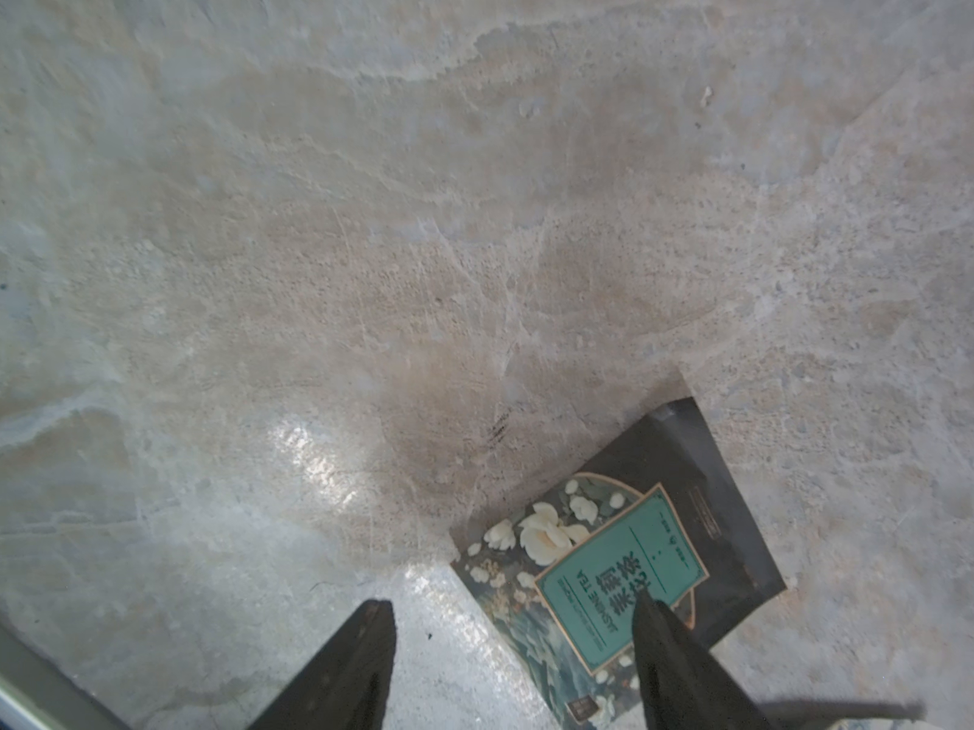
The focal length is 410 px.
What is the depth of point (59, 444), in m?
0.107
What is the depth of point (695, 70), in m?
0.121
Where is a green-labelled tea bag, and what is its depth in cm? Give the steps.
Pixel: (618, 556)
Edge pixels: (512, 648), (738, 493)
Size in pixels = √((738 − 512)² + (648 − 493)²) = 274 px
True size ≈ 8.8 cm
Distance = focal length × true size ÷ size in pixels = 410 × 8.8 ÷ 274 = 13.2 cm
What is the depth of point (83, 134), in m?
0.101
